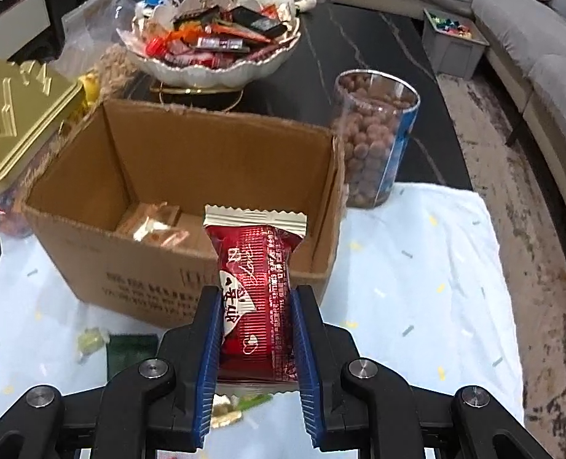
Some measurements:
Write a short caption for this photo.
A gripper holds a wrapped snack in front of an open box on a table with other treats.
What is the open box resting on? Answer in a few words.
A table with a white patterned cloth
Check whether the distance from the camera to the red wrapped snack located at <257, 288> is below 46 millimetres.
no
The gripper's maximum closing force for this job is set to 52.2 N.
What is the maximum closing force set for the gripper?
The maximum closing force is set to 52.2 N.
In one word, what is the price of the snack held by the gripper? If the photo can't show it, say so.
Unknown
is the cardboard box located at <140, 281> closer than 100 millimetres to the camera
no
